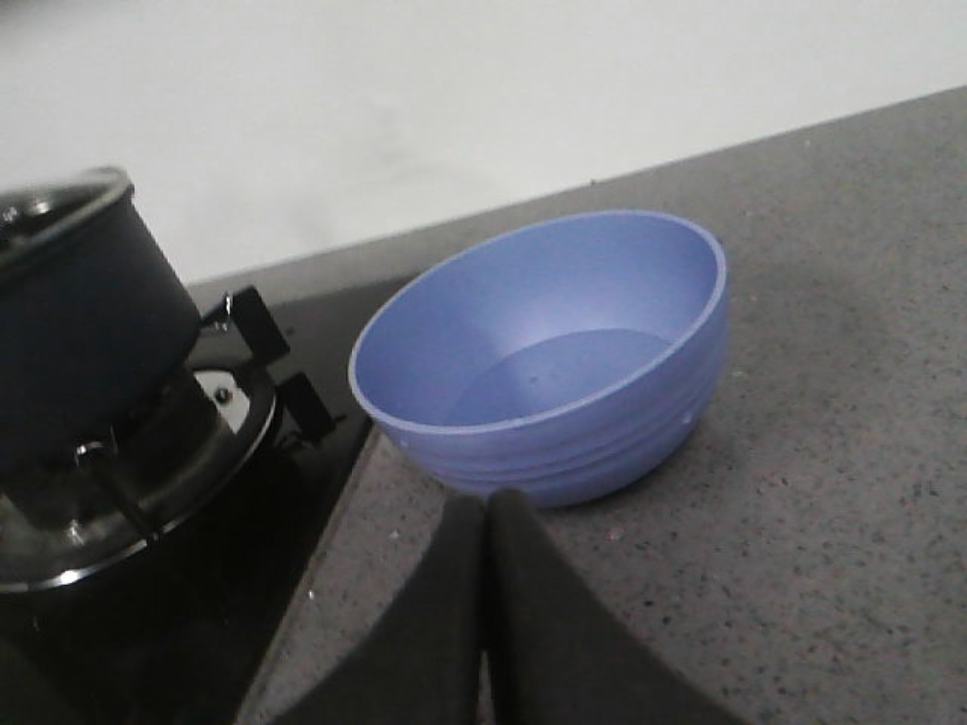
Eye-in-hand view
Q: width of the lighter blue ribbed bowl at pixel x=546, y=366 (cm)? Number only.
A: 12.3
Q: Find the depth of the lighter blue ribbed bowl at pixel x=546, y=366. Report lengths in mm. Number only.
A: 349
